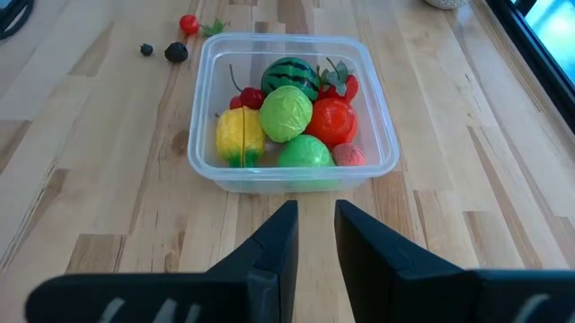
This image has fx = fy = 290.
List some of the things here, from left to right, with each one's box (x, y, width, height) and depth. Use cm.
1. black toy berry: [140, 43, 14, 14], 37.1 cm
2. black toy berry: [164, 42, 24, 21], 36.4 cm
3. red toy tomato: [180, 14, 19, 21], 39.6 cm
4. clear plastic container: [188, 33, 211, 161], 31.6 cm
5. yellow toy fruit: [217, 106, 48, 62], 26.8 cm
6. red toy cherry: [229, 65, 36, 44], 29.6 cm
7. green toy fruit: [260, 85, 53, 58], 25.5 cm
8. toy watermelon: [261, 57, 59, 43], 29.0 cm
9. green toy fruit: [279, 135, 56, 32], 25.5 cm
10. red toy tomato: [305, 98, 52, 52], 28.2 cm
11. red toy strawberry: [318, 57, 40, 45], 29.8 cm
12. red toy tomato: [318, 75, 40, 27], 30.2 cm
13. pink toy fruit: [332, 143, 34, 23], 27.4 cm

